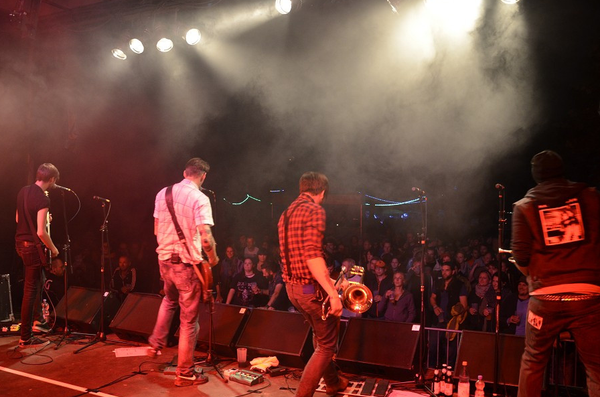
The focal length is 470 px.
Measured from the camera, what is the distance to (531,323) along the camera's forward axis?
3228 millimetres

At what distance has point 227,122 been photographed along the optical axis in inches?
381

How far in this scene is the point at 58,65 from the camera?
802 centimetres

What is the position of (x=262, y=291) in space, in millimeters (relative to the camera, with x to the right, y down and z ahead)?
(-622, 1528, 7596)

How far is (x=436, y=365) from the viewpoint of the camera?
5.12m

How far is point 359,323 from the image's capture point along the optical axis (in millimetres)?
4868

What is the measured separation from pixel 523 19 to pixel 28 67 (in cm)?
731

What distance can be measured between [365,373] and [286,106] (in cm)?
570

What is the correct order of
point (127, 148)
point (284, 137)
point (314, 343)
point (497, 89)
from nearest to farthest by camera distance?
point (314, 343) → point (497, 89) → point (127, 148) → point (284, 137)

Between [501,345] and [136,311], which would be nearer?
[501,345]

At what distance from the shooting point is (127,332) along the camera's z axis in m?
5.85

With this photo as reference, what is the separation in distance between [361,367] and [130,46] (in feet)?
19.0

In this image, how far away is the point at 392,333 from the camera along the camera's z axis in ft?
15.3

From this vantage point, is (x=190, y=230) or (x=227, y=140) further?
(x=227, y=140)

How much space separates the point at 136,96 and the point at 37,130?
1811mm

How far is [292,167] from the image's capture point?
465 inches

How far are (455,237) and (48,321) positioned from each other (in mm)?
10304

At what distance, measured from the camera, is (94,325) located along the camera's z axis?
20.2ft

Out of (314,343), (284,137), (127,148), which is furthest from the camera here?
(284,137)

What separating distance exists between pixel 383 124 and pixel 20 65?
20.8ft

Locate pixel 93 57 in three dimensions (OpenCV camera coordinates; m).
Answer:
(-3.62, -2.48, 8.17)

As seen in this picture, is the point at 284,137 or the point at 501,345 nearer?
the point at 501,345

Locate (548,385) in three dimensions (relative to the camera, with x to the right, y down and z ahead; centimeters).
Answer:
(218, 165, 411)
